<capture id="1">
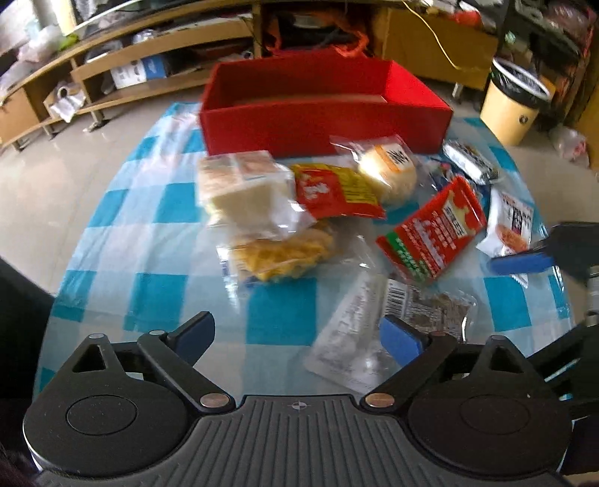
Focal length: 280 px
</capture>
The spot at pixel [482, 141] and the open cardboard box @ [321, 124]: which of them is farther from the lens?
the spot at pixel [482, 141]
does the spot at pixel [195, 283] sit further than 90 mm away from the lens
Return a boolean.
true
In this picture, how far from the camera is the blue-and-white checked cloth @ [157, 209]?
263 mm
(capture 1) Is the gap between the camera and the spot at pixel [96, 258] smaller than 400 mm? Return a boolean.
true
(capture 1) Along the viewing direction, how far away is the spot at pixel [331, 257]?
235 mm
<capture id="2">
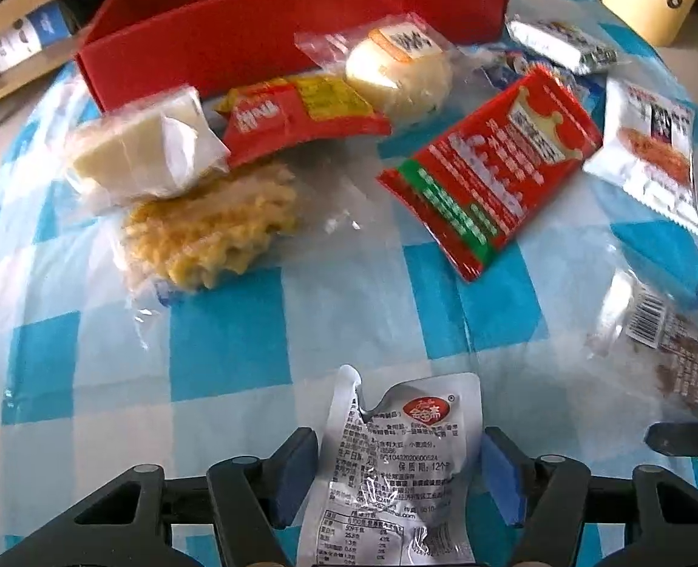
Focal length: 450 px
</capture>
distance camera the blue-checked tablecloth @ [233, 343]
185 mm
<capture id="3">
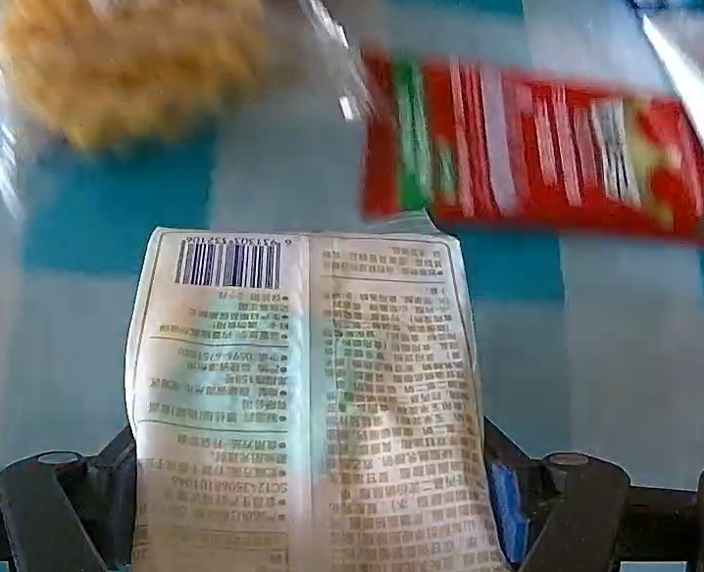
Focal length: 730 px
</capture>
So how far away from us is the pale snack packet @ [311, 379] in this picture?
127 mm
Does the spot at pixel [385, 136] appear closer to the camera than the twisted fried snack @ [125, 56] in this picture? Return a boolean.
false
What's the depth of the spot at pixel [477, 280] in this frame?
217 mm
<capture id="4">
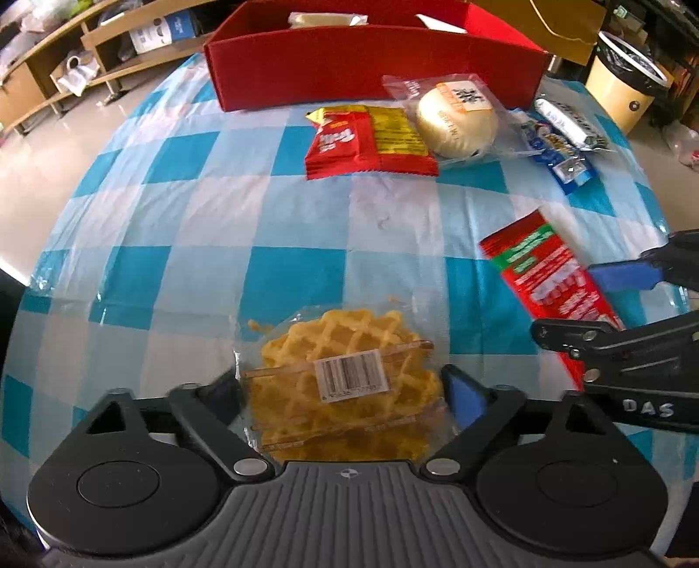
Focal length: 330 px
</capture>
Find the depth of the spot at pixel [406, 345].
131 mm
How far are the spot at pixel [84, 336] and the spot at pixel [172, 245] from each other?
86 mm
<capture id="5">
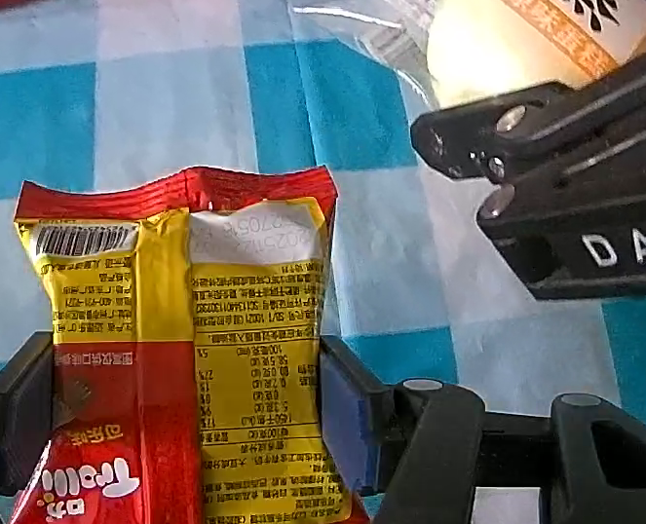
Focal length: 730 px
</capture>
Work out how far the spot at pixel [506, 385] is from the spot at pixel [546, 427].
127 mm
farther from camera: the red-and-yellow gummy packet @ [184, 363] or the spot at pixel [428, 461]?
the red-and-yellow gummy packet @ [184, 363]
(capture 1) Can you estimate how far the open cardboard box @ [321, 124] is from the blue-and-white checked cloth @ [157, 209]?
191 mm
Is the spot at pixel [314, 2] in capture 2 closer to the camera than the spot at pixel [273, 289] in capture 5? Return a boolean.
false
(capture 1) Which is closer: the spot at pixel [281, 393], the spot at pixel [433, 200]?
the spot at pixel [281, 393]
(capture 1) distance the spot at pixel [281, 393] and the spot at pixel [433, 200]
211 mm
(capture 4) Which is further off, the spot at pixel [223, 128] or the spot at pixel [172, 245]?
the spot at pixel [223, 128]
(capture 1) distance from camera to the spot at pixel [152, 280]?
221 mm
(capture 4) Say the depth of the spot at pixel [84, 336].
157 mm
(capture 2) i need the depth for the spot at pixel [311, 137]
198 mm
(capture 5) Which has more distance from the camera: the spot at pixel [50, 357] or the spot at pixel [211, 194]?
the spot at pixel [211, 194]
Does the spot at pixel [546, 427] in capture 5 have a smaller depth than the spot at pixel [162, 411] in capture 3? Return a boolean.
true
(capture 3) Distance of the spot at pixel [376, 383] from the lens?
129 mm
